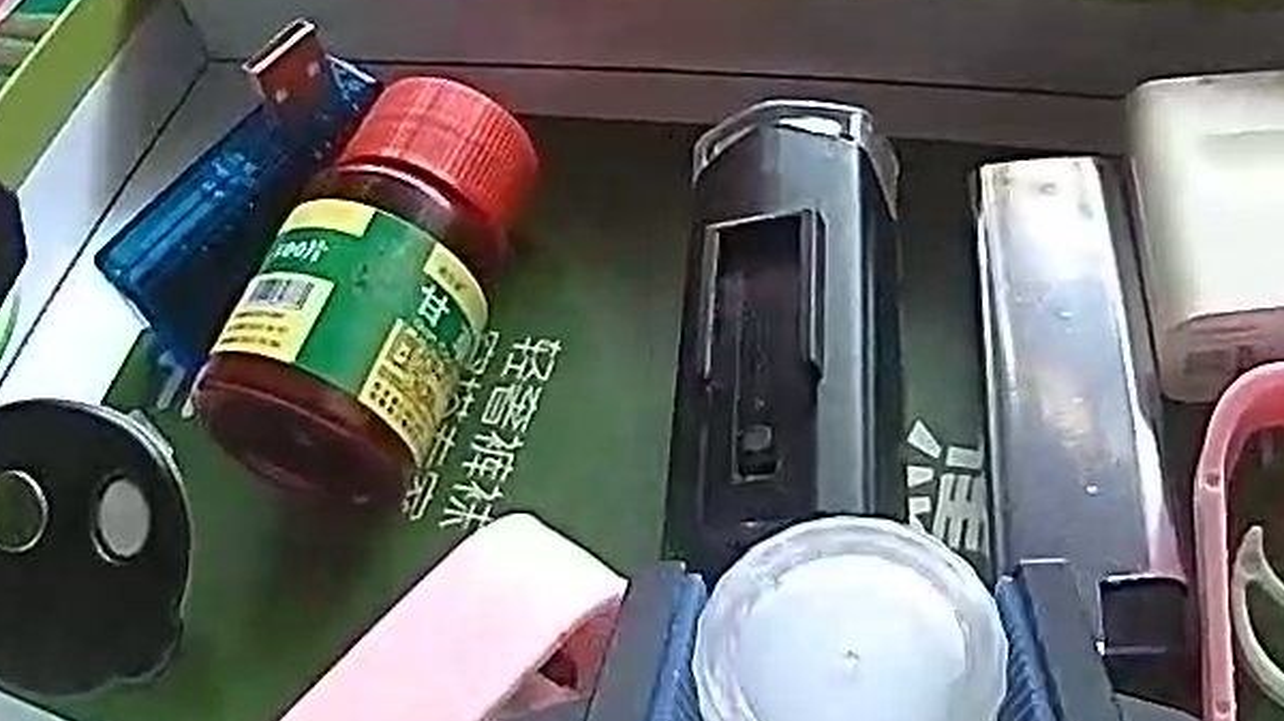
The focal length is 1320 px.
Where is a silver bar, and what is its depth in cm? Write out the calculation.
Position in the image: (1058, 336)
Endpoints: (986, 376), (1138, 363)
Size in pixels = √((1138 − 986)² + (376 − 363)²) = 153 px
Actual size ≈ 1.9 cm
Depth = focal length × actual size / size in pixels = 1320 × 1.9 / 153 = 16.4 cm
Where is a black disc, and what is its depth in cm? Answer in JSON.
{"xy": [54, 538], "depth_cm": 15.2}
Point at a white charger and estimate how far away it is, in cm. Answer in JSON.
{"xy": [1259, 208], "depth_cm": 15.8}
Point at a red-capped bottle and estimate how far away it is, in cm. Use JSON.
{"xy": [386, 296], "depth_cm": 16.0}
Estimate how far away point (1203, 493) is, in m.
0.131
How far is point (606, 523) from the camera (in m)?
0.166
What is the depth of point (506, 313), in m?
0.191
